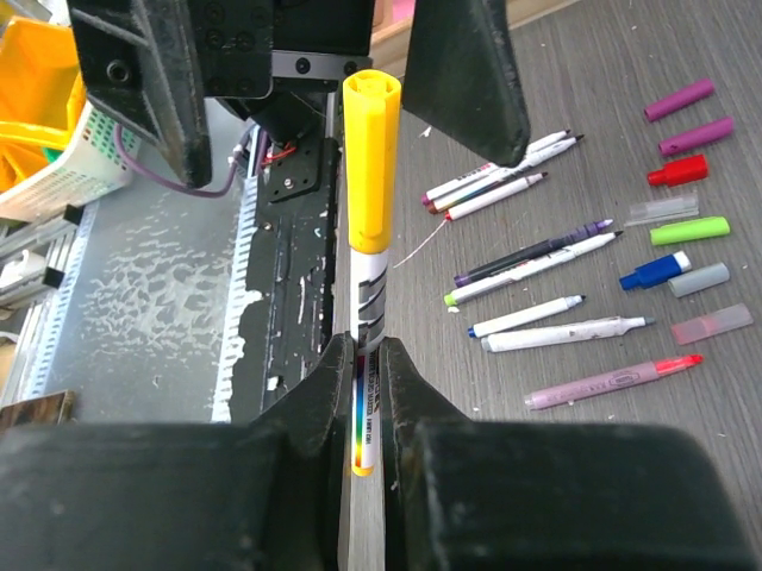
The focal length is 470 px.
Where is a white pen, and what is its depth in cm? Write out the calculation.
Pixel: (612, 326)
Opposite edges: (483, 345), (654, 321)
Size in pixels = √((654 - 483)² + (345 - 321)²) = 173 px
Actual size ≈ 10.9 cm
Distance from the camera = focal length × actual size / size in pixels = 470 × 10.9 / 173 = 29.6 cm
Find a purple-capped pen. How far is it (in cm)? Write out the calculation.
Pixel: (593, 228)
Opposite edges: (454, 282), (612, 221)
Size in pixels = √((612 - 454)² + (282 - 221)²) = 169 px
Actual size ≈ 12.0 cm
Distance from the camera = focal length × actual size / size in pixels = 470 × 12.0 / 169 = 33.4 cm
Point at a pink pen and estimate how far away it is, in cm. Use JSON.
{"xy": [641, 374], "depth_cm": 27.9}
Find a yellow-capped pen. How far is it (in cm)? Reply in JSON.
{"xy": [372, 92], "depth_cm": 9.9}
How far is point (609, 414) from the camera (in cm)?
28.9
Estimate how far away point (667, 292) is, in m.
0.298
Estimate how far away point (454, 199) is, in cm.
39.8
